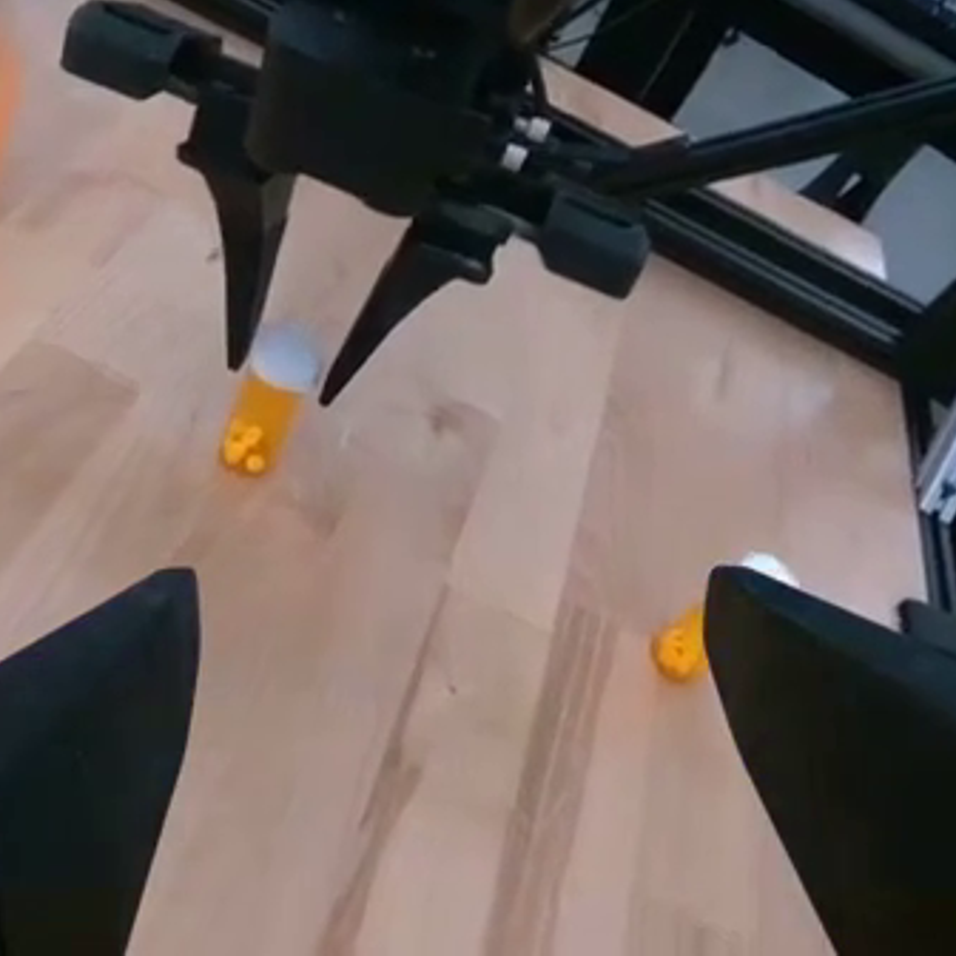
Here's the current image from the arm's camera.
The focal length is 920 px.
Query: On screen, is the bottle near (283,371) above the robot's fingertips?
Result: Yes
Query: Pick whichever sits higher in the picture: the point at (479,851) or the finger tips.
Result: The finger tips
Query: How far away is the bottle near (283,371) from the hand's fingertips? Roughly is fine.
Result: Approximately 21 cm
